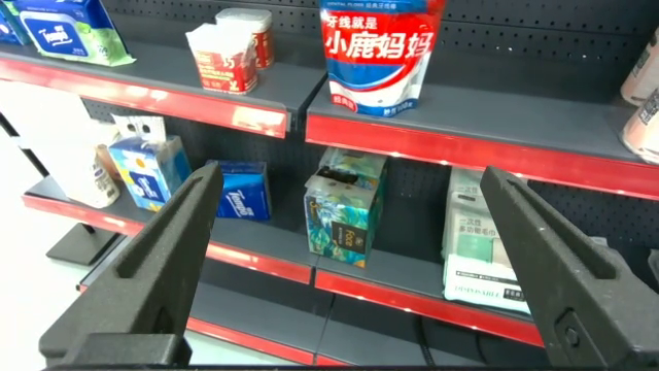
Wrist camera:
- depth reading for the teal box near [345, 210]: 62.6 centimeters.
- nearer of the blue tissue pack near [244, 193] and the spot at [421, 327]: The blue tissue pack near [244, 193].
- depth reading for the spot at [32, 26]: 53.5 centimeters.
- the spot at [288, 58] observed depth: 59.7 centimeters.
